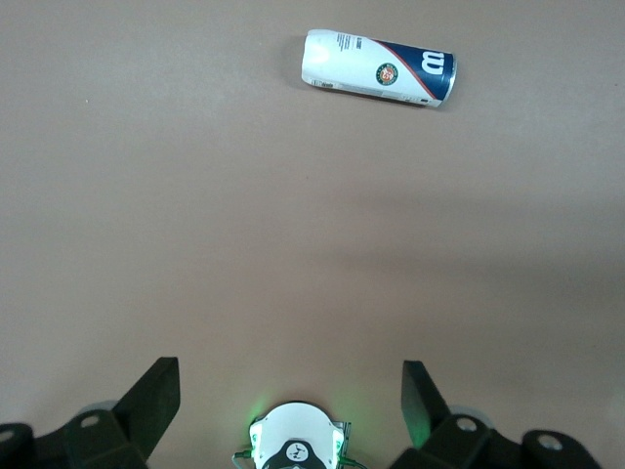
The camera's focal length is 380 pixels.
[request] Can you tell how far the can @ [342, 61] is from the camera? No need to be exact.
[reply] Estimated at 51cm.
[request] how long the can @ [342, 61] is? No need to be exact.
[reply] I'd say 21cm.
